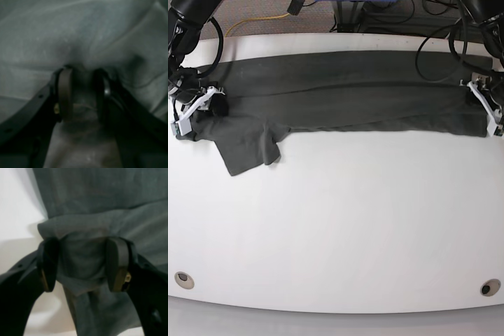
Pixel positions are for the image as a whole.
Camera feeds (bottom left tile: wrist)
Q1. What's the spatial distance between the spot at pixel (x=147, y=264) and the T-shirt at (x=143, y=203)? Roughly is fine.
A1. 69 mm

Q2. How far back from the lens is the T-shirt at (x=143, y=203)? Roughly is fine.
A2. 119 mm

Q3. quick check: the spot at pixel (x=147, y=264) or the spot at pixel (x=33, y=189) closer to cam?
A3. the spot at pixel (x=147, y=264)

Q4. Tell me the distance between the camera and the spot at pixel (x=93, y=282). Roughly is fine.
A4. 126 mm

